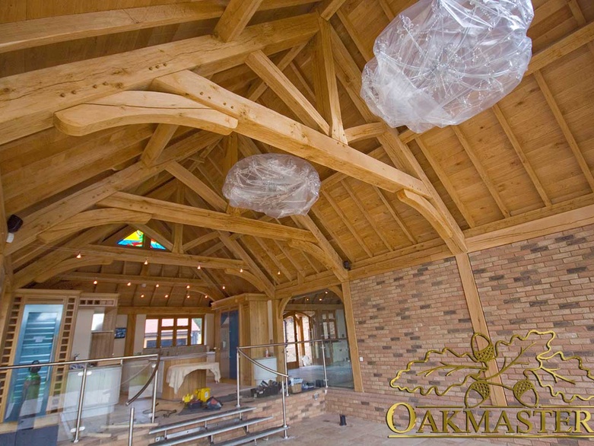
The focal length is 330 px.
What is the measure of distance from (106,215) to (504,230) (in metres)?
6.16

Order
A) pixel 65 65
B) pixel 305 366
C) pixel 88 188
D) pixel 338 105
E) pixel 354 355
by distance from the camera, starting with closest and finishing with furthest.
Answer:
1. pixel 65 65
2. pixel 338 105
3. pixel 88 188
4. pixel 354 355
5. pixel 305 366

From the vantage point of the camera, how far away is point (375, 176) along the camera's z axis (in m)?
4.15

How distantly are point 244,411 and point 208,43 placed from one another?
17.7 feet

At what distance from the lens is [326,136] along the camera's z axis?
3.60 meters

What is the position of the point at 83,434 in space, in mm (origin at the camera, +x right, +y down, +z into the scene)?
(-2756, 2731, 4244)

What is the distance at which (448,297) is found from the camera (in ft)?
18.3

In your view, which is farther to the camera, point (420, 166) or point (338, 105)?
point (420, 166)

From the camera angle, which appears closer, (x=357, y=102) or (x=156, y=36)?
(x=156, y=36)

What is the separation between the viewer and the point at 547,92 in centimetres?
391

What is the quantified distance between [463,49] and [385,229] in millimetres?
4328

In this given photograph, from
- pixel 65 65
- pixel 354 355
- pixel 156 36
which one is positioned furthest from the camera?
pixel 354 355

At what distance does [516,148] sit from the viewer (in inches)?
173

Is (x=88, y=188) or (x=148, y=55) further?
(x=88, y=188)

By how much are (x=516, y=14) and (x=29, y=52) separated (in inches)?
133

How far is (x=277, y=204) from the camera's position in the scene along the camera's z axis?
4.43 metres

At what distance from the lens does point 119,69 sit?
2.44 m

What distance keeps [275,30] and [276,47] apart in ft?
0.95

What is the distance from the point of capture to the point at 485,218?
5329 millimetres

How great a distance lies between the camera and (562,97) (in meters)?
3.95

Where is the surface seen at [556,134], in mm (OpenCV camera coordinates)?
(3335, -1139, 4211)

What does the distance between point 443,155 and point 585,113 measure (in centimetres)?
165

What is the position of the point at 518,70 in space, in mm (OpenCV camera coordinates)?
(1586, -1093, 2348)
